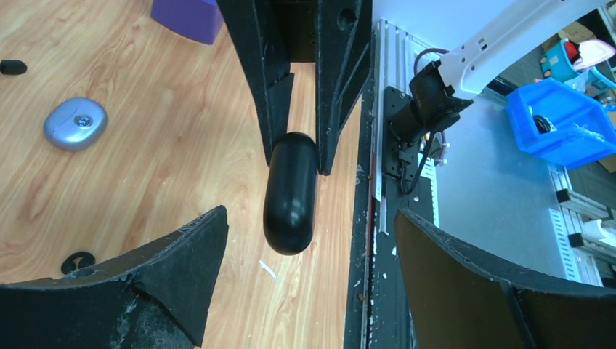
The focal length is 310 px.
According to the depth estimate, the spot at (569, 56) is 3183 mm from the camera.
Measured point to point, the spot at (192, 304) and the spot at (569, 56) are 4270 mm apart.
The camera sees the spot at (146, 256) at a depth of 87 mm.
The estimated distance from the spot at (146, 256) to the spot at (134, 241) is 289 mm.
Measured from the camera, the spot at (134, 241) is 333 mm away.
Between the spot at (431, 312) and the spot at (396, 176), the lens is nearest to the spot at (431, 312).
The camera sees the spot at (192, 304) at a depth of 104 mm.
